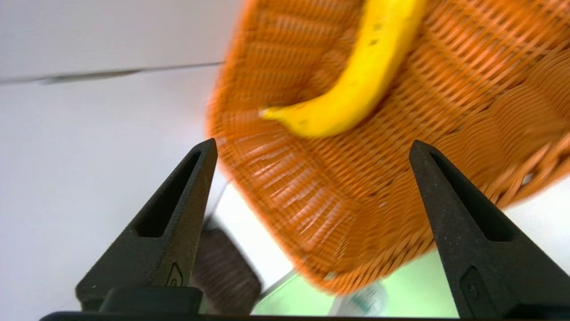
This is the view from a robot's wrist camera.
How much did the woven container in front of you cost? I can't tell from the photo what it cost.
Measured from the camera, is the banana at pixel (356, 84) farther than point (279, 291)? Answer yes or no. no
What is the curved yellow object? A banana
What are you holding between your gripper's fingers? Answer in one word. Nothing
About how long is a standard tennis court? A standard tennis court is about 23.8 metres (78 feet) long.
